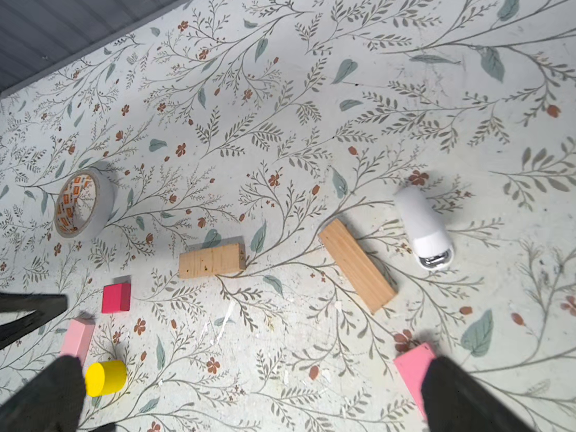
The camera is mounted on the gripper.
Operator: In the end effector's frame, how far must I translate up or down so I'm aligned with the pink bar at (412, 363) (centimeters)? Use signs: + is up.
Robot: -14.1
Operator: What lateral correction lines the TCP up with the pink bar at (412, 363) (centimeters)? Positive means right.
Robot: +11.6
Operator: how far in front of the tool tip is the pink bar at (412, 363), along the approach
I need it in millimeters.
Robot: 106
